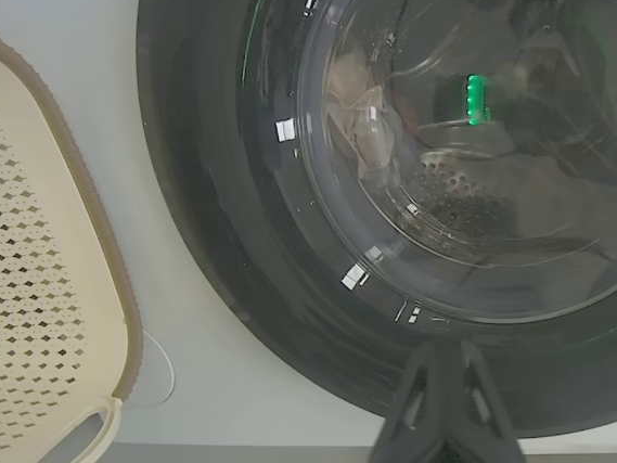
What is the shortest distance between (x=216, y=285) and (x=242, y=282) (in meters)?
0.022

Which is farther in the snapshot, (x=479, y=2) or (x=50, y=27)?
(x=50, y=27)

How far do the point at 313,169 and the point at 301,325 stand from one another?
0.123 metres

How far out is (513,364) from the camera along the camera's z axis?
0.387m

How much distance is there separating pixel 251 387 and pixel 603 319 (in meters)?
0.341

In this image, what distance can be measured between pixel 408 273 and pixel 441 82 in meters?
0.151

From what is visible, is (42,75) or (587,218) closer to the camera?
(587,218)

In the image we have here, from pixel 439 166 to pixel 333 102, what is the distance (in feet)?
0.307

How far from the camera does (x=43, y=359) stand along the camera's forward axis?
529 mm

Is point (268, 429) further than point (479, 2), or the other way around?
point (268, 429)

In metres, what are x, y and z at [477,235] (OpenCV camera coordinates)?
(0.135, 0.002, 0.415)

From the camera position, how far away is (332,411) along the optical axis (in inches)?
20.27

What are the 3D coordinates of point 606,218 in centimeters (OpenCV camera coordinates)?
(22.1, -1.3, 36.0)

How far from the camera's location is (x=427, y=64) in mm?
396

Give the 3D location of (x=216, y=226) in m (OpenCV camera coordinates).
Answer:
(-0.064, -0.003, 0.427)

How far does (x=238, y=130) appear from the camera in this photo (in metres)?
0.404

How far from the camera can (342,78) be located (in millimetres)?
419

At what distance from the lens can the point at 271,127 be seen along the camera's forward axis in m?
0.407

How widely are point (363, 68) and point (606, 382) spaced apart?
0.995ft

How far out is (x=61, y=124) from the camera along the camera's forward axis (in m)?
0.475

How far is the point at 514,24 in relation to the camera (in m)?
0.362
